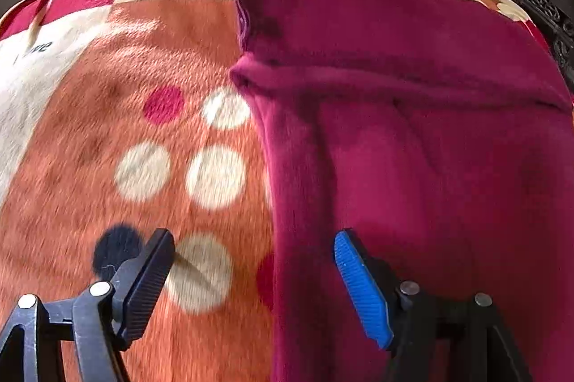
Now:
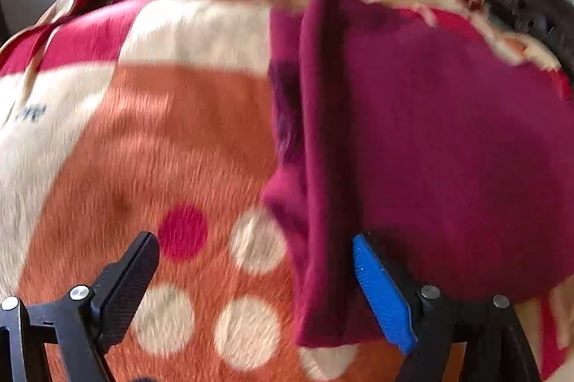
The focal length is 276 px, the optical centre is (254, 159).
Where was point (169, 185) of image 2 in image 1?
[154, 76]
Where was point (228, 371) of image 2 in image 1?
[197, 210]
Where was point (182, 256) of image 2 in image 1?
[162, 121]
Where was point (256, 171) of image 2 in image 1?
[226, 61]
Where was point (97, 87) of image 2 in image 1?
[96, 21]
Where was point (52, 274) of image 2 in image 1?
[50, 151]
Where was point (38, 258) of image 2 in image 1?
[39, 141]
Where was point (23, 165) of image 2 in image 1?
[31, 80]
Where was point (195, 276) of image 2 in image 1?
[172, 133]
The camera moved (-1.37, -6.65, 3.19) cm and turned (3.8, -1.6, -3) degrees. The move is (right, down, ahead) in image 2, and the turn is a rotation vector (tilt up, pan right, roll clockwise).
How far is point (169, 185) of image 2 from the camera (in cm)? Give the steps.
Match in image 1: (154, 76)
Lens distortion: too large to triangulate
Depth ~ 15.4 cm
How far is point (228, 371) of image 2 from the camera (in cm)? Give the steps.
Match in image 1: (197, 210)
Lens distortion: too large to triangulate
Depth ~ 10.0 cm
